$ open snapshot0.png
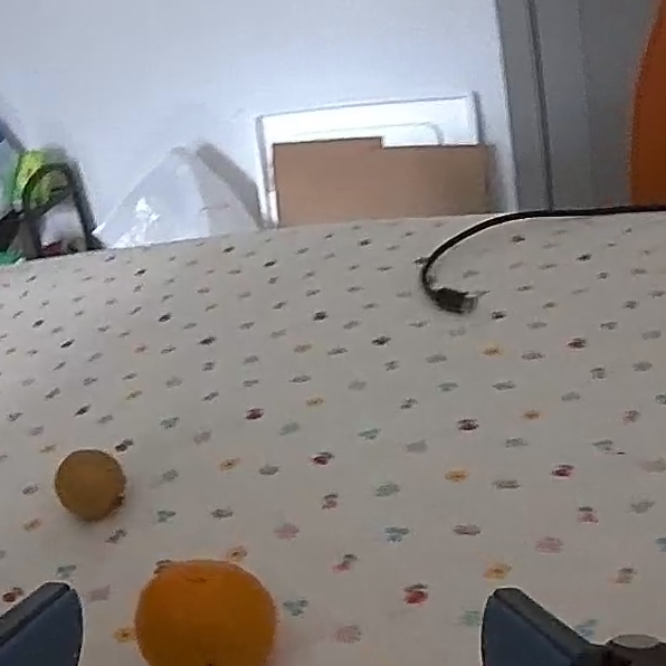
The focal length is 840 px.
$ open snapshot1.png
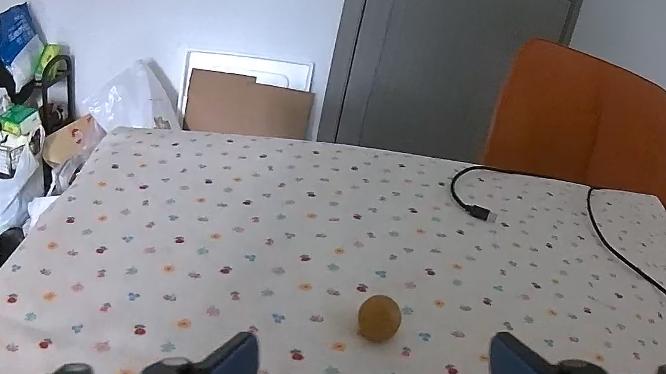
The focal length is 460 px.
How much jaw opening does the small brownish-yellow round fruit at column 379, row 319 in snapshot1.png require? 25 millimeters.
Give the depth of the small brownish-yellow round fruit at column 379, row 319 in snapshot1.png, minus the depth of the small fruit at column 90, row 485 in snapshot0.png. -47 millimeters.
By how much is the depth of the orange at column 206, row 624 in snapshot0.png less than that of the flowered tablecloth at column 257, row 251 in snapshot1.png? 88 millimeters.
